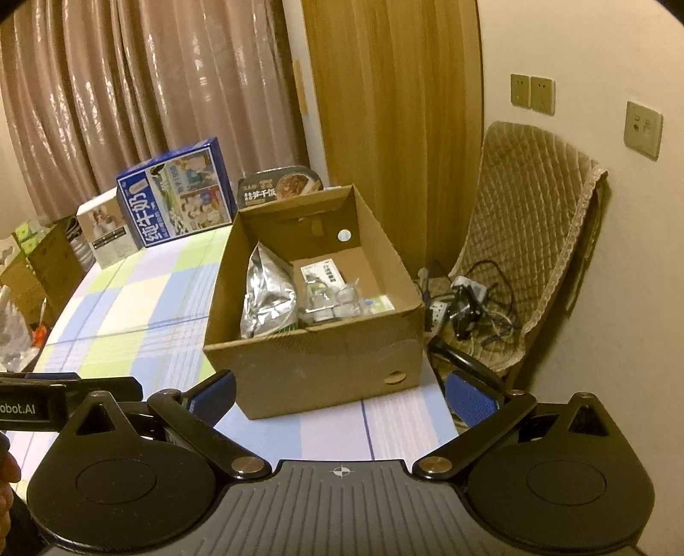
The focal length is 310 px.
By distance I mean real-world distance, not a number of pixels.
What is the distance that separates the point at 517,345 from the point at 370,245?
1.689 ft

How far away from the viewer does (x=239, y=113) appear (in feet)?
4.441

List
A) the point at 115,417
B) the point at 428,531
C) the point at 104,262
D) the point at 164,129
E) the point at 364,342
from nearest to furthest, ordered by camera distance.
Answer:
the point at 428,531 → the point at 115,417 → the point at 364,342 → the point at 104,262 → the point at 164,129

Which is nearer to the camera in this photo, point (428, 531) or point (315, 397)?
point (428, 531)

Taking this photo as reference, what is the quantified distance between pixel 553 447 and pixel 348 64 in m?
0.886

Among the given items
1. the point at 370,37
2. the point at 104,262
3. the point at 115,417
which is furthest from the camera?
the point at 104,262

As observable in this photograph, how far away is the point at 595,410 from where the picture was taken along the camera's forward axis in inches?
2.52

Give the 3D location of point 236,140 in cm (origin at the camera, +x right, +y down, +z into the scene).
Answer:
(-52.9, -79.2, 143.6)

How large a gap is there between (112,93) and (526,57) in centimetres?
177.7

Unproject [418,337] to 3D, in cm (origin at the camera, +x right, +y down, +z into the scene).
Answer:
(7.7, 4.0, 31.1)

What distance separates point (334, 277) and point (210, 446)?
44.7 centimetres

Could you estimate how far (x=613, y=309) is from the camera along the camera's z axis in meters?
0.507

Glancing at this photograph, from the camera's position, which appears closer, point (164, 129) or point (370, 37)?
point (370, 37)

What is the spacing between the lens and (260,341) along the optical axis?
11.08 inches

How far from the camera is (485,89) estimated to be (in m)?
0.744

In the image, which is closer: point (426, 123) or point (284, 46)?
point (426, 123)

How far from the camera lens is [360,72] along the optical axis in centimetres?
69.2

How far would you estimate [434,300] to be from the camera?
2.903 feet

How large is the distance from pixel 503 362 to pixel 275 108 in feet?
4.760

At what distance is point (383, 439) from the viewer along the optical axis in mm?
322

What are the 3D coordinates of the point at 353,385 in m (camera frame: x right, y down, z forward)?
(0.014, 0.097, 0.342)

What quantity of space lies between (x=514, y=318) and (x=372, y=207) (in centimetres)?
52.3

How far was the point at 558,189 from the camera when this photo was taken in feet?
1.763
